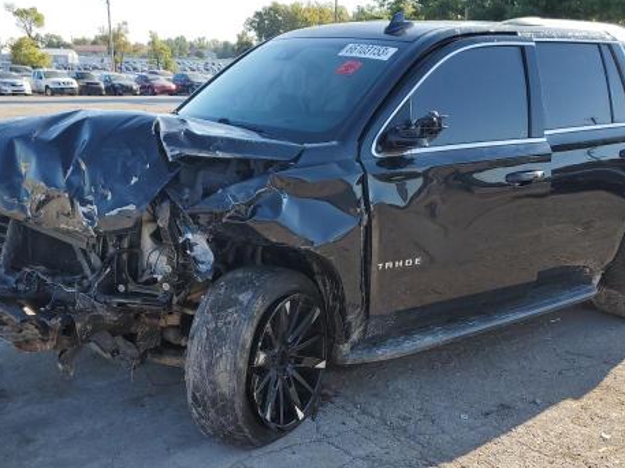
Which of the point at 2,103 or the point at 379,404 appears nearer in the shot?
the point at 379,404

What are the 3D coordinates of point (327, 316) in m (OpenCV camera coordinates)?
(0.08, 0.42, 3.76)

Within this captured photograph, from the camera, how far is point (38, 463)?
3390 mm

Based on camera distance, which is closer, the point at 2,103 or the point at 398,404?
the point at 398,404

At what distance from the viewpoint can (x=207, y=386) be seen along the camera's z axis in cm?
333

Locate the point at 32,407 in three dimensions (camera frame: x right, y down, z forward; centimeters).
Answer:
(-150, 93, 393)

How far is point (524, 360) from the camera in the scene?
187 inches

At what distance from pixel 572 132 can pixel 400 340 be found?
187 centimetres

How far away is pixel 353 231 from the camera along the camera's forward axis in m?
3.57

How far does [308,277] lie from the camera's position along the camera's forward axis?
3.69m

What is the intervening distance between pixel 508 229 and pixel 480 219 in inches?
10.8

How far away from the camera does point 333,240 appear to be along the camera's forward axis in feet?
11.4

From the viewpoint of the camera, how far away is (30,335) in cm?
325

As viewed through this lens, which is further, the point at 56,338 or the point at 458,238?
the point at 458,238

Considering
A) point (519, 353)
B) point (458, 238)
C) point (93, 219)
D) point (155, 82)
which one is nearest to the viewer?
point (93, 219)

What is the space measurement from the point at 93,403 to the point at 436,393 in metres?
1.93

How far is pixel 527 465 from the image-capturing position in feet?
11.5

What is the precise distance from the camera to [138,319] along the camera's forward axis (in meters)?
3.45

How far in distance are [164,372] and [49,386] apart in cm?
65

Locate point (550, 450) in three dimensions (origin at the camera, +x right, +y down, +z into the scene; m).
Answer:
(1.20, 1.09, 3.64)

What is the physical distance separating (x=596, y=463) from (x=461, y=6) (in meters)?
36.1

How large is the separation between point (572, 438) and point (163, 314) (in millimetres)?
2186

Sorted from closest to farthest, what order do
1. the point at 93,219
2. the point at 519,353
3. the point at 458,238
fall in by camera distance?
the point at 93,219
the point at 458,238
the point at 519,353
